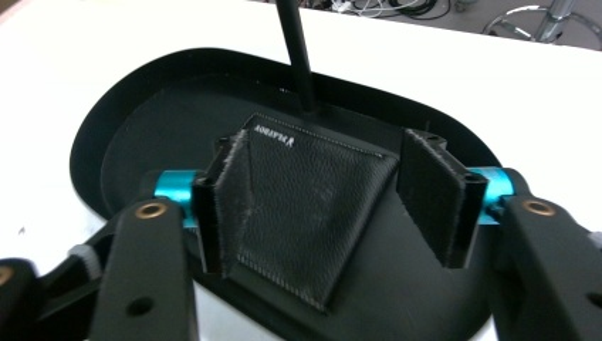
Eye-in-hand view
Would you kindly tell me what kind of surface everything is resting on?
It is resting on a plain white tabletop.
What's the 3D distance the wallet at <313, 185> to the spot at <409, 226>? Round it. Reply in plain English.
~6 centimeters
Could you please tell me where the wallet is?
The wallet is lying in the black tray.
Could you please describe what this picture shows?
A robotic gripper with two dark fingers is held over a black oval tray containing a black leather-look wallet, with a white surface around it.
Who's farther from the camera here, the wallet at <313, 185> or the spot at <198, 213>? Reply in plain English.
The farther one is the wallet at <313, 185>.
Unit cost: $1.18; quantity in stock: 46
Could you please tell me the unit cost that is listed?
The unit cost is $1.18.
